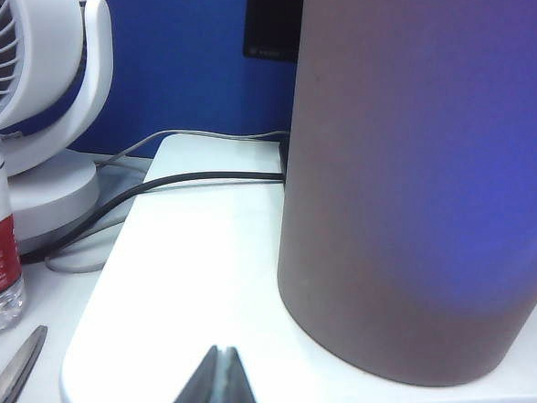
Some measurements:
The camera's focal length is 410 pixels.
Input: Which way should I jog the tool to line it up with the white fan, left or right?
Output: Should be left.
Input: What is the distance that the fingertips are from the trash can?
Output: I estimate 0.131 meters.
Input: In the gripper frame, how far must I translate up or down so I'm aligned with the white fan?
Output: Move 0.009 meters up.
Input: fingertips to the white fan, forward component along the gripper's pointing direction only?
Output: About 0.267 meters, forward only.
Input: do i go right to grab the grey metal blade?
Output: nope
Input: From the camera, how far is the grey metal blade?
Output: That's 0.285 meters.
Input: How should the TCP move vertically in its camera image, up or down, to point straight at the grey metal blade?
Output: Move the hand down.
